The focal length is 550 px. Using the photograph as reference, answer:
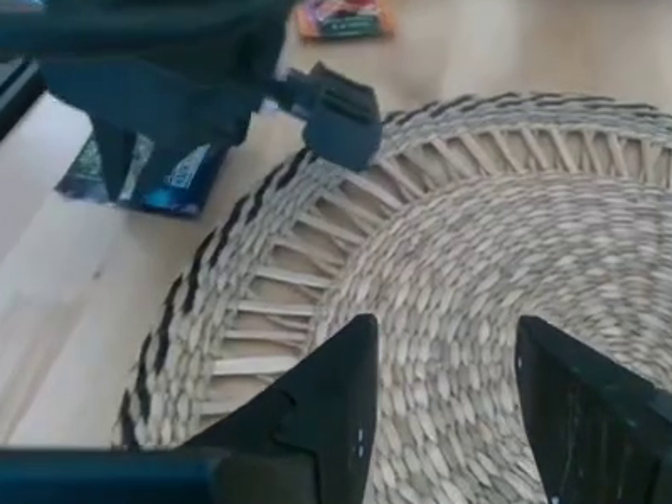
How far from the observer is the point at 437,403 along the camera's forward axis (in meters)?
0.198

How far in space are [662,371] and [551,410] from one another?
0.153 meters

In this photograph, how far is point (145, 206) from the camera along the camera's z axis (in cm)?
27.2

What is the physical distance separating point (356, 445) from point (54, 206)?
243 millimetres

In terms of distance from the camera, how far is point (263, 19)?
17.4cm

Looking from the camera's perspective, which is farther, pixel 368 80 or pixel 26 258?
pixel 368 80

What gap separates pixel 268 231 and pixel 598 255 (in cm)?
15.1

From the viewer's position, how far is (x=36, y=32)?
13.7 centimetres

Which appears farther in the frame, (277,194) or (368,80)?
(368,80)

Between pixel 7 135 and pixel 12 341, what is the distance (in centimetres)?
13.5

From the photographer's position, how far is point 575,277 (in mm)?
231

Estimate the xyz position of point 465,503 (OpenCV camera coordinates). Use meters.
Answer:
(0.043, 0.084, 0.176)

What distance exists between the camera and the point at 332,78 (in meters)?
0.238

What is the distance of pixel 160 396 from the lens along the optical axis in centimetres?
20.5

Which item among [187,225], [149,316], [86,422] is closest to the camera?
[86,422]

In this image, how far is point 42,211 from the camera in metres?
0.274

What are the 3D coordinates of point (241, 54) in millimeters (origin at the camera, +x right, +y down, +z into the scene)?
(-29, -62, 178)

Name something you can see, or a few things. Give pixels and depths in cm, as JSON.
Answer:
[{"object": "red-orange sachet", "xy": [341, 9], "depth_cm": 38.0}]
